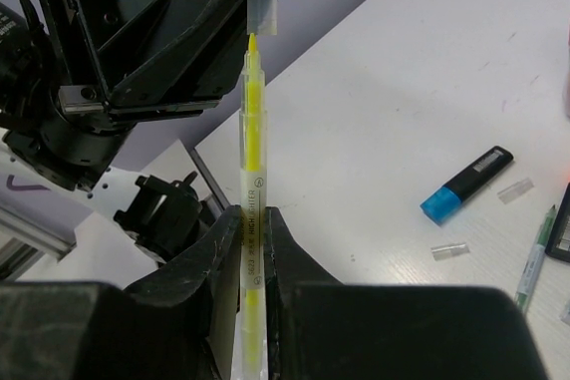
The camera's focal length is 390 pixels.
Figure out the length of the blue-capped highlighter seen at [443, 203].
106 mm

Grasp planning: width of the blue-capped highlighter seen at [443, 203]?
25 mm

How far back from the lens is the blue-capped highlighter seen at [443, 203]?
403 mm

